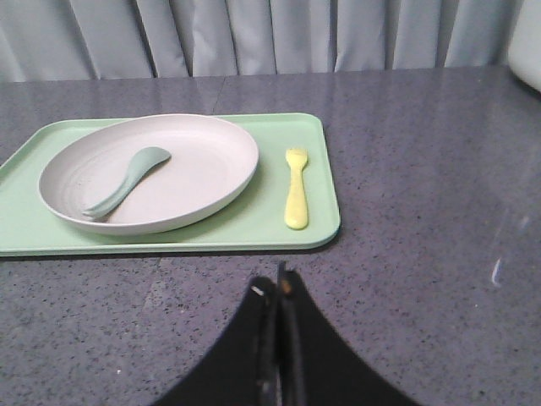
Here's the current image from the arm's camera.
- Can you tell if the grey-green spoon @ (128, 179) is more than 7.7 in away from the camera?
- yes
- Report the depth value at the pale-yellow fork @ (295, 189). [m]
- roughly 0.432 m
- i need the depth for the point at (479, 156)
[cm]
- roughly 48.2 cm
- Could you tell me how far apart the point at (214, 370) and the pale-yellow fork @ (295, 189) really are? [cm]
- roughly 36.4 cm
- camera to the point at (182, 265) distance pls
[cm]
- roughly 35.9 cm
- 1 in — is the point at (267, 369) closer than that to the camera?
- no
